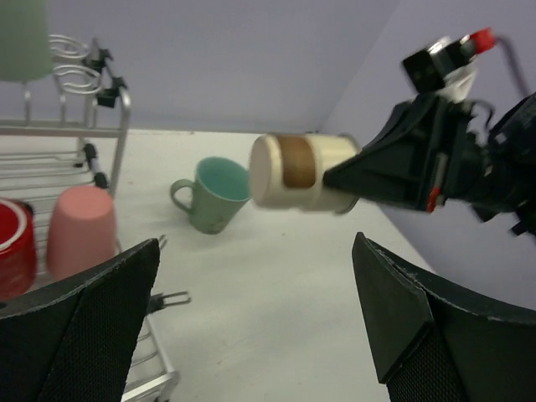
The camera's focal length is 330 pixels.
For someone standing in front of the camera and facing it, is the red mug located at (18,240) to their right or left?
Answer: right
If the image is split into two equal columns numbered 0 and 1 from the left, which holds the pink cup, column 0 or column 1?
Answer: column 0
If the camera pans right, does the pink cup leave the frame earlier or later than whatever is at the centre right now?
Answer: earlier
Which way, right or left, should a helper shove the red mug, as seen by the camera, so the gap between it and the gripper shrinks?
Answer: right
